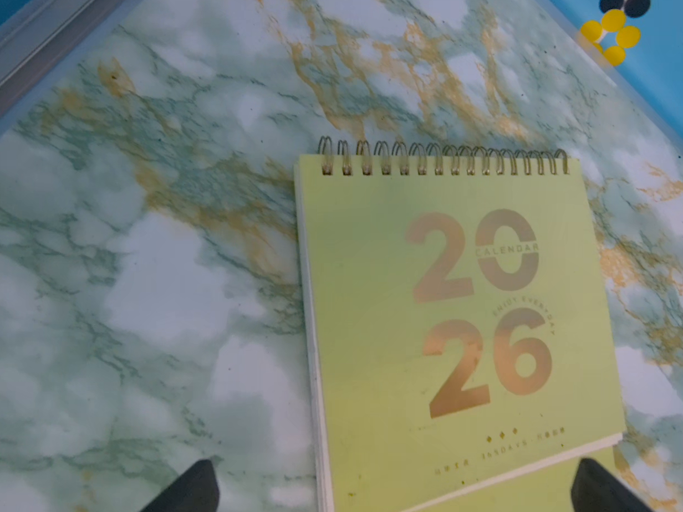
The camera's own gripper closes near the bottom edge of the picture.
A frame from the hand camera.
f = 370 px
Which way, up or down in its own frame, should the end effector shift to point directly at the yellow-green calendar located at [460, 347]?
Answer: Down
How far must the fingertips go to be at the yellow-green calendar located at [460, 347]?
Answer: Roughly 90mm
